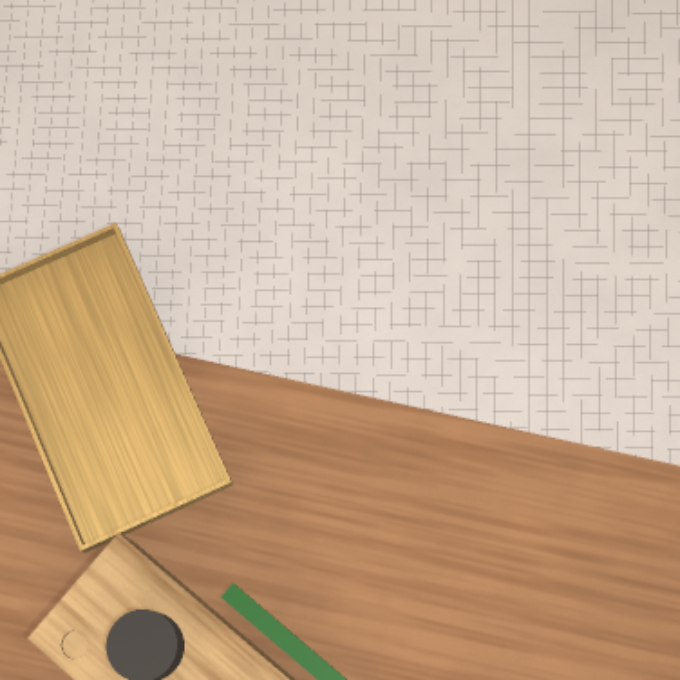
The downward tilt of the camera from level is 75 degrees.
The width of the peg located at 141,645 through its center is 32 millimeters.
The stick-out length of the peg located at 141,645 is 21 millimeters.
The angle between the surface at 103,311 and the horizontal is 0 degrees.
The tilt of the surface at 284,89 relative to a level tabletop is 0 degrees.
